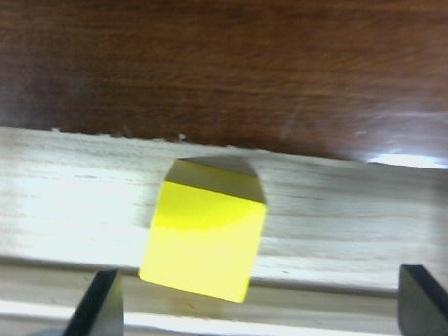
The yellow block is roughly 0.05 m across.
